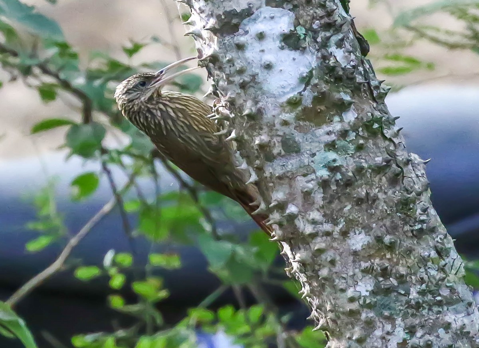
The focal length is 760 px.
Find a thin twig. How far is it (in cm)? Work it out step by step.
Location: (65, 251)
Endpoints: (10, 306), (134, 175)
Span in pixels = sqrt((134 - 10)^2 + (306 - 175)^2) = 180 px
True span: about 15.8 cm
Depth = focal length * true span / span in pixels = 760 * 15.8 / 180 = 66.7 cm
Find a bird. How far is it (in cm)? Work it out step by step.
Location: (187, 136)
Endpoints: (131, 77), (271, 235)
Span in pixels = sqrt((271 - 131)^2 + (235 - 77)^2) = 211 px
True span: about 16.6 cm
Depth = focal length * true span / span in pixels = 760 * 16.6 / 211 = 59.8 cm
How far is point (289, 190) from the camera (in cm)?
40.4
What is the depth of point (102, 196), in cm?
81.2
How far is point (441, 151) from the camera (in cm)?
76.6
